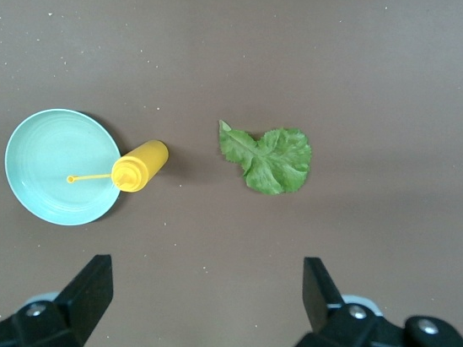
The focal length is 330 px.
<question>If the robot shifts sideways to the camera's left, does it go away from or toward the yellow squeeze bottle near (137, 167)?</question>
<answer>toward</answer>
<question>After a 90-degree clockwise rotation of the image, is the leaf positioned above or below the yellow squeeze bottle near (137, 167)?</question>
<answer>below</answer>
